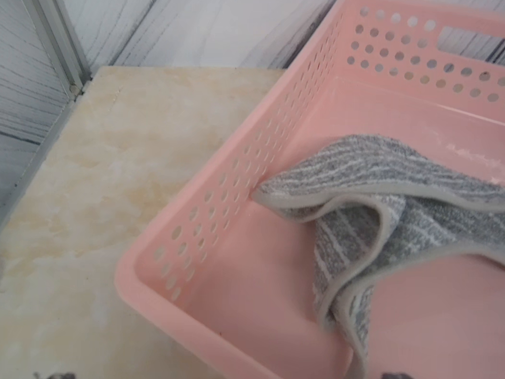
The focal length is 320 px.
**Question:** Alignment check: must the dishcloth at pixel (397, 212) move left or right in the picture to be in line with the fixed gripper? Answer in JSON.
**Answer:** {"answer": "left"}

**Question:** Would going 210mm forward leave the gripper's fingertips short of the dishcloth at pixel (397, 212)? Answer in JSON.
**Answer:** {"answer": false}

